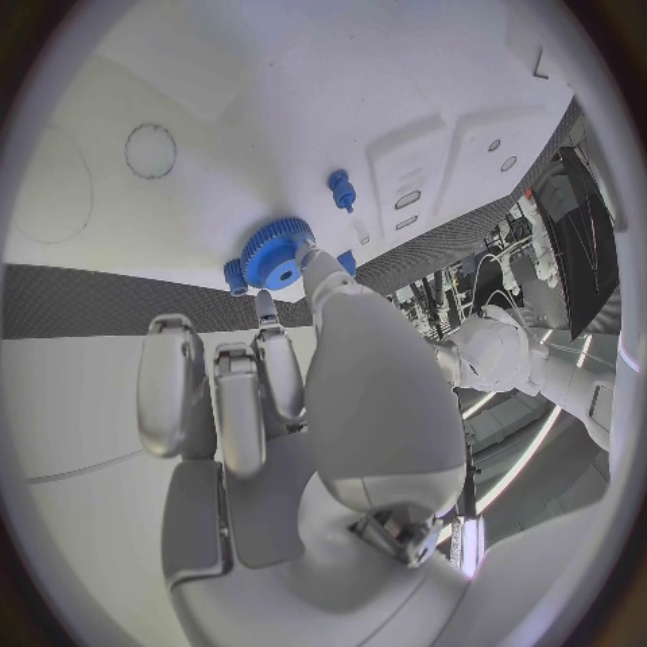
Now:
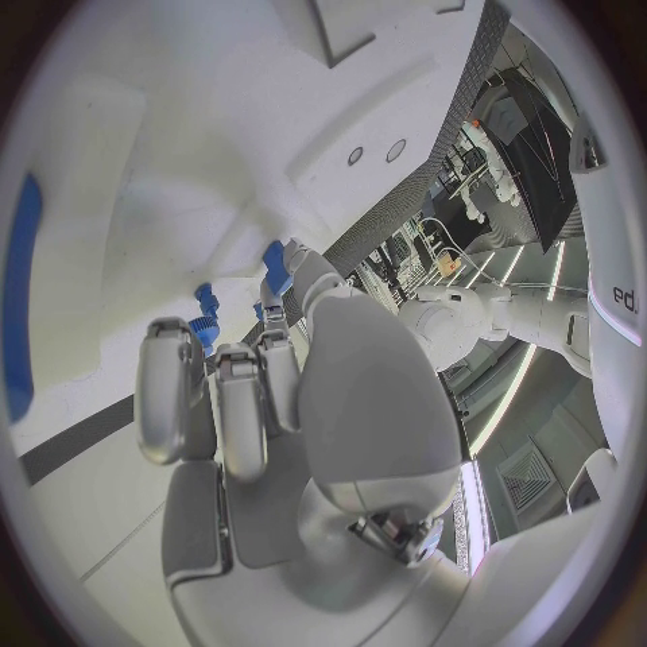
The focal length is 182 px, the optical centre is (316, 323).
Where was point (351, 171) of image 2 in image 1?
[481, 158]
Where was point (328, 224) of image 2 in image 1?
[440, 201]
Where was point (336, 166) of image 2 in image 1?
[480, 144]
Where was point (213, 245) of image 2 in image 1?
[387, 130]
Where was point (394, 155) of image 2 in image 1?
[502, 167]
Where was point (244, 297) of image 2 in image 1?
[344, 233]
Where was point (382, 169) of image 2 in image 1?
[491, 174]
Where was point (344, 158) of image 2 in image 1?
[486, 141]
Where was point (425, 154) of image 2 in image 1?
[511, 185]
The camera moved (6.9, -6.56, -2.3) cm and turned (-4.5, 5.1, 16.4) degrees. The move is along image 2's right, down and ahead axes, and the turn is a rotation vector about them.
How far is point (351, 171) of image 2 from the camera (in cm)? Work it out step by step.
In image 1: (481, 158)
Lens distortion: too large to triangulate
Depth ≈ 11.4 cm
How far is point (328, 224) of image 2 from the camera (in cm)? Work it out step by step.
In image 1: (440, 201)
Lens distortion: too large to triangulate
Depth ≈ 17.2 cm
